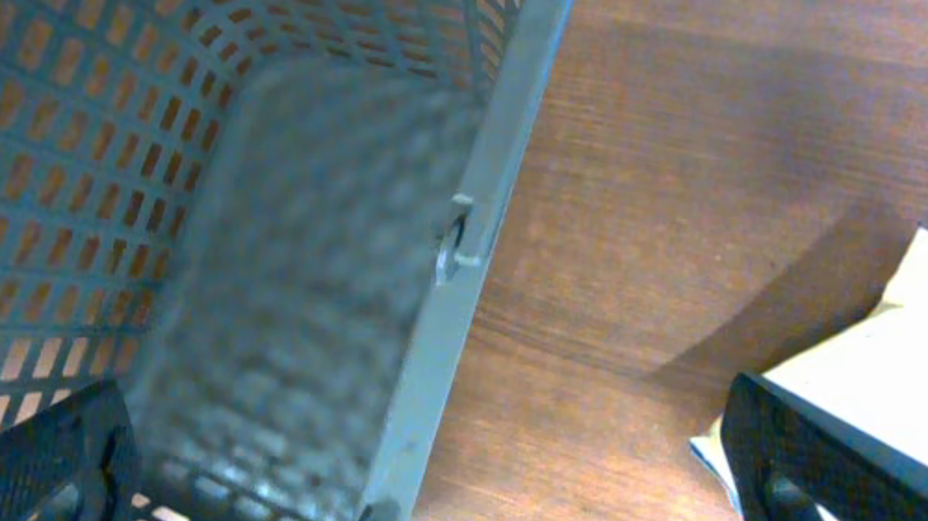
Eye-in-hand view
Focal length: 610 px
[request] Tell me the along-axis distance from the gripper's tips to the grey basket at (199,60).
[reply] 381 millimetres
[request] how far left-right is the grey basket at (199,60) relative to the hand
[reply] 174 millimetres left
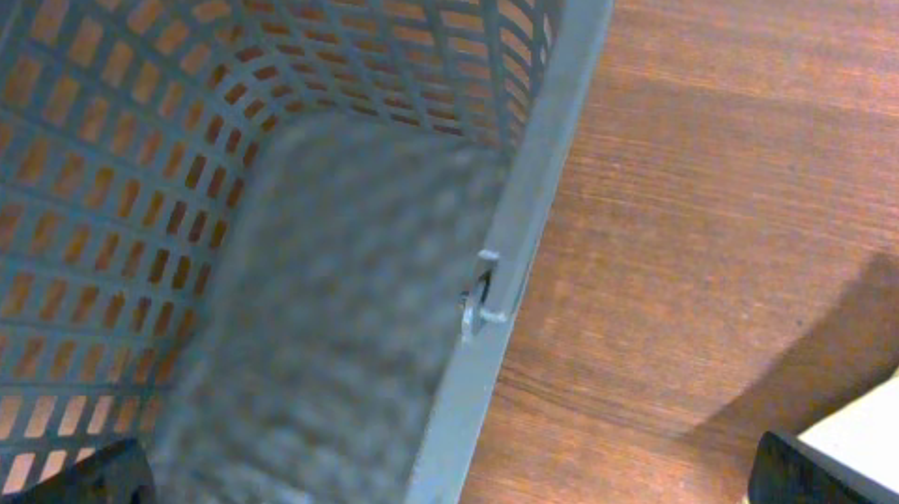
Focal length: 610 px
[request] Tell me the along-axis distance from the gripper's tips to the grey basket at (219,116).
[reply] 387 millimetres
[request] how far left-right is the grey basket at (219,116) relative to the hand
[reply] 179 millimetres left
